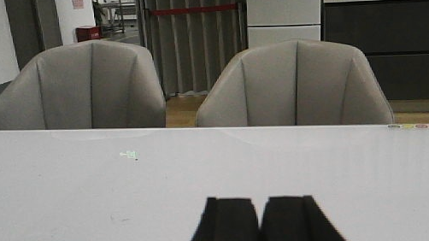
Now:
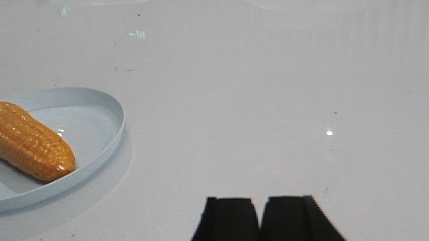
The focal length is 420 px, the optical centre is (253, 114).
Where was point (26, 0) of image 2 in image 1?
[29, 143]
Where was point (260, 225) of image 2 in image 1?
on the gripper
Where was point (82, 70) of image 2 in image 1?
[79, 220]
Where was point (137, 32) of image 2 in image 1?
[133, 178]
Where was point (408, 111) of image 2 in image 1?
out of view
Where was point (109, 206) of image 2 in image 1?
out of view
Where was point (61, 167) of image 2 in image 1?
out of view
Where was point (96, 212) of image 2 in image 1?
out of view
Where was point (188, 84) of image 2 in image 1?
[181, 235]
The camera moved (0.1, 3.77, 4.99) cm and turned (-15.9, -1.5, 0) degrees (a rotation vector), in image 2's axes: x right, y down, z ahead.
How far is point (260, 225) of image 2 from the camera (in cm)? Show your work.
Same point in image 1: it moves with the camera, so can't triangulate
Depth by eye ≈ 10.1 cm
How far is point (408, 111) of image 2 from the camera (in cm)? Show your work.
Same point in image 1: out of view, so can't triangulate
Depth by eye ≈ 43.5 cm
